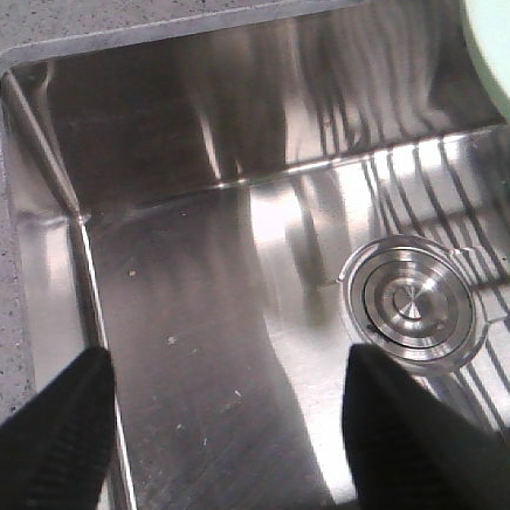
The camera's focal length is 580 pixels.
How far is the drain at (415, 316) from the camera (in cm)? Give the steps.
Actual size ~ 12.9 cm
Endpoints: (371, 244), (448, 370)
Size in pixels = sqrt((448 - 371)**2 + (370 - 244)**2) = 148 px
Depth = focal length * actual size / size in pixels = 580 * 12.9 / 148 = 50.6 cm
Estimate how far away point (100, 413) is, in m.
0.103
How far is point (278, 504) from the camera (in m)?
0.447
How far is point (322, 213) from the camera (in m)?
0.553
